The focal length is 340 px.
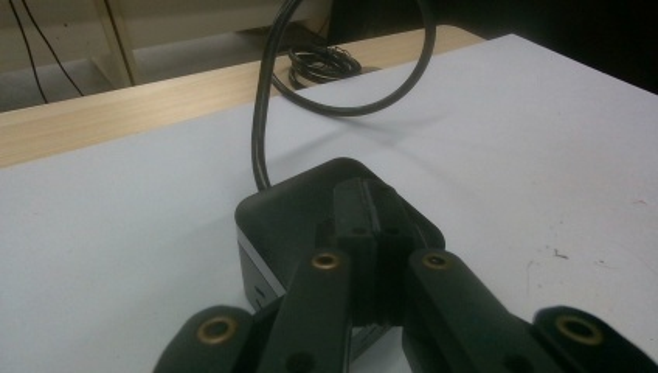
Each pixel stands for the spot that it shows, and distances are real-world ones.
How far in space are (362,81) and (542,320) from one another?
0.286m

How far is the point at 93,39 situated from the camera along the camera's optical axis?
43.28 inches

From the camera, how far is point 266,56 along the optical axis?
0.590 feet

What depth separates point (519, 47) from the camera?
1.413ft

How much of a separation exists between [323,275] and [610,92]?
450 millimetres

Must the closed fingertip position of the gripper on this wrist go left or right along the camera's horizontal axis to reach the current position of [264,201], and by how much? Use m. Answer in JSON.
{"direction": "left", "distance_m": 0.033}

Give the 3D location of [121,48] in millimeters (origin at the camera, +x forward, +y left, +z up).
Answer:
(1173, 728, 484)

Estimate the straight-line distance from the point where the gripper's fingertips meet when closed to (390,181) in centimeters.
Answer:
11.5

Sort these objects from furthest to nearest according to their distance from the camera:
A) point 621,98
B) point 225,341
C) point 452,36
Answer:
1. point 452,36
2. point 621,98
3. point 225,341

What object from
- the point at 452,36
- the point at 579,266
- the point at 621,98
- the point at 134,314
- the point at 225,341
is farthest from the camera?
the point at 452,36

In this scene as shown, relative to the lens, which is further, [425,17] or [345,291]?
[425,17]

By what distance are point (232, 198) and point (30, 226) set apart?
3.93 inches

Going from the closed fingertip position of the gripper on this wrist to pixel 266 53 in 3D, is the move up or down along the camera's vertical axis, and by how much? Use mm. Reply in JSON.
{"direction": "up", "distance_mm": 79}

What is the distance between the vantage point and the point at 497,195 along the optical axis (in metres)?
0.228

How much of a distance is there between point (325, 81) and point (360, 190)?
230 millimetres

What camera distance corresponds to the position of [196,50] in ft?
5.239

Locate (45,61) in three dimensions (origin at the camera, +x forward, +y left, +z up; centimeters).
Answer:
(103.9, 88.1, 39.0)

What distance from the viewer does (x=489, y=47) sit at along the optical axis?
0.417 metres

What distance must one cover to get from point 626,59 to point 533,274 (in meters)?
0.676

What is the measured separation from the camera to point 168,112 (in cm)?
28.3

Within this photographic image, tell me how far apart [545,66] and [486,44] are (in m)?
0.074

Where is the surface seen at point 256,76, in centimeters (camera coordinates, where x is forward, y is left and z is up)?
(34.0, 7.3, 11.1)

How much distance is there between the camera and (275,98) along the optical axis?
0.277 meters

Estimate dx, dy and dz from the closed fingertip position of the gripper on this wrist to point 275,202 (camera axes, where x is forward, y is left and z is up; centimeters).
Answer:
(0.9, 2.9, 0.2)

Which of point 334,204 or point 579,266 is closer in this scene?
point 334,204

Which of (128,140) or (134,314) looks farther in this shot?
(128,140)

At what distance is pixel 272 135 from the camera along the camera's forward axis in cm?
24.2
